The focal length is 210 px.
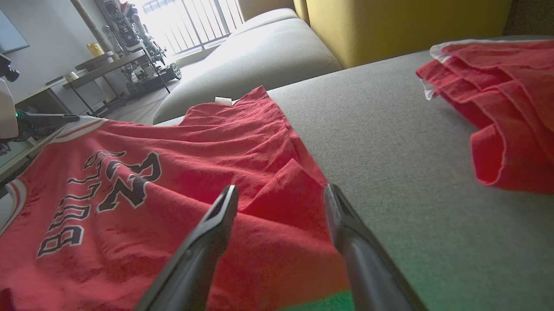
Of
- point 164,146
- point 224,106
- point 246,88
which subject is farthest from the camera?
point 246,88

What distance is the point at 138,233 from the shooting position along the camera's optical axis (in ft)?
0.556

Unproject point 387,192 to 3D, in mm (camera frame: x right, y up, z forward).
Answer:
(72, -13, 140)

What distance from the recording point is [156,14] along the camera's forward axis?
129.75 inches

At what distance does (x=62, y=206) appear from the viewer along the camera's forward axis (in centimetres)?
22.6

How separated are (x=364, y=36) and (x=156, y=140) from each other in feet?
1.511

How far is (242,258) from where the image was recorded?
0.123 metres

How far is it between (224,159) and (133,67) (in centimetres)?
332.8

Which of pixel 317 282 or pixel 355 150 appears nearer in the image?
pixel 317 282

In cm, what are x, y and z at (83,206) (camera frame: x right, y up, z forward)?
(-20.4, -3.5, 21.8)

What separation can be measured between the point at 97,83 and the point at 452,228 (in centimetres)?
339.3

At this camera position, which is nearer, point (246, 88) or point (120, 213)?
point (120, 213)

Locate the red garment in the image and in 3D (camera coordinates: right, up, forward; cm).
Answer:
(173, 172), at (-10.3, 0.0, 21.1)

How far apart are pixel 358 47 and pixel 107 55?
3187 mm

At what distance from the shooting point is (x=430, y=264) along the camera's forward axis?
10.4 centimetres

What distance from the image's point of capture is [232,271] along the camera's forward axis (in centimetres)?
12.3

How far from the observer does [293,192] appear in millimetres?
141

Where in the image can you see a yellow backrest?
(389, 26)

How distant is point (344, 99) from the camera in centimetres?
24.9
